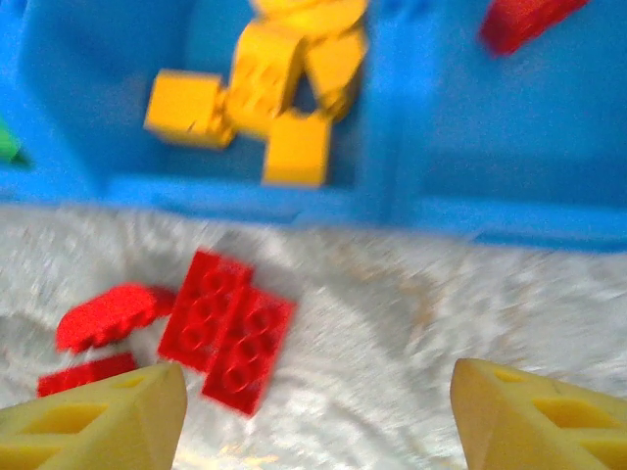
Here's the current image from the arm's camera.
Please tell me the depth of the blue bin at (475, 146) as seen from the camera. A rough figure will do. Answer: About 0.23 metres
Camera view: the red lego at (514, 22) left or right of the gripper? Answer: Right
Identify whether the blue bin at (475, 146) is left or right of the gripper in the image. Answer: Right
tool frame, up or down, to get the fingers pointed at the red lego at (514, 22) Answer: Up
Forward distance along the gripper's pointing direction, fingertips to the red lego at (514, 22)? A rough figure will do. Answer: About 0.16 metres
